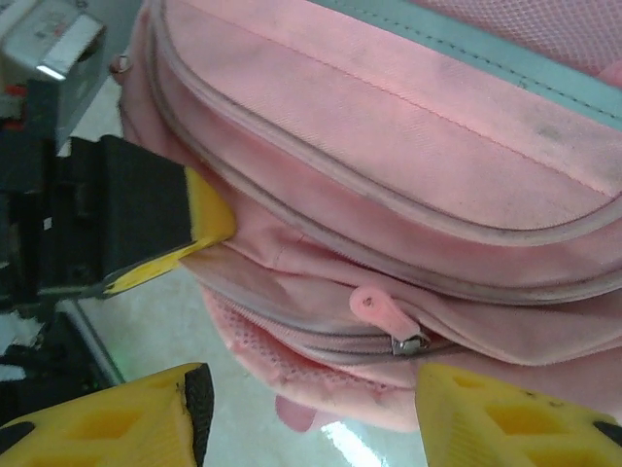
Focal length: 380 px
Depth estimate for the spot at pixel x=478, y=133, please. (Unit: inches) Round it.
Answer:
5 in from the camera.
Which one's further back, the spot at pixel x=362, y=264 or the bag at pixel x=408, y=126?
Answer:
The spot at pixel x=362, y=264 is farther.
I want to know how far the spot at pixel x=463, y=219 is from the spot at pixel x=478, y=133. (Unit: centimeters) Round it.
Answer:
That's roughly 3 cm.
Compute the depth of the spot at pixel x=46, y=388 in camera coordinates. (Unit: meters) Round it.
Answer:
0.30 m or so.
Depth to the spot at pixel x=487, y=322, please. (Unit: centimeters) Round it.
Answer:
Depth: 14 cm.
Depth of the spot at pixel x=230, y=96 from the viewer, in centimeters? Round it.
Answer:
It's roughly 16 cm from the lens.
